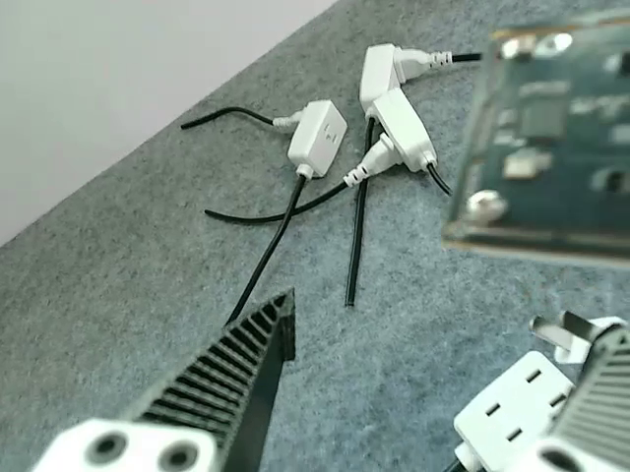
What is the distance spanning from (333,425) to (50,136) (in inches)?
14.53

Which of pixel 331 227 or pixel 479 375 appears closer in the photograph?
pixel 479 375

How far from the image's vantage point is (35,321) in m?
0.382

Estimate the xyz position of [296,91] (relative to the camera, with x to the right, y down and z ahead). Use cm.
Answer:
(-1.6, -12.2, 37.6)

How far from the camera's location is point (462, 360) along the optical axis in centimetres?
21.6

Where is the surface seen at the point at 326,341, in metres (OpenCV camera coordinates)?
(0.006, 0.060, 0.252)

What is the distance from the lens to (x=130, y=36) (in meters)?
0.381

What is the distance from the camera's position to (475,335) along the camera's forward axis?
219mm

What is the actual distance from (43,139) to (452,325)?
39.7 cm

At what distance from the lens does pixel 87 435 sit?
0.074 metres

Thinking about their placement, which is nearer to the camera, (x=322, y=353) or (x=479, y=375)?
(x=479, y=375)

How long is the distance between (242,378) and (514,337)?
0.530 feet

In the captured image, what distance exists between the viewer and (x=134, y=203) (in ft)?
1.315

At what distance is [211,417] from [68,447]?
24 millimetres

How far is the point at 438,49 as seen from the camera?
1.071 ft

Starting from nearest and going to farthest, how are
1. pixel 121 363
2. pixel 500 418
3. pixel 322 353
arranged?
pixel 500 418, pixel 322 353, pixel 121 363

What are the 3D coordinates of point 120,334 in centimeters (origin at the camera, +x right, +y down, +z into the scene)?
(-14.3, 7.2, 32.7)

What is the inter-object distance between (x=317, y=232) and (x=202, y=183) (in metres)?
0.131

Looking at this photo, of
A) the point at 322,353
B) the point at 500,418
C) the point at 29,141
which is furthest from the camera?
the point at 29,141

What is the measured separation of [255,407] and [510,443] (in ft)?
0.423

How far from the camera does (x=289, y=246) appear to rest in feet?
0.975

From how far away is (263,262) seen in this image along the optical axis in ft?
0.941
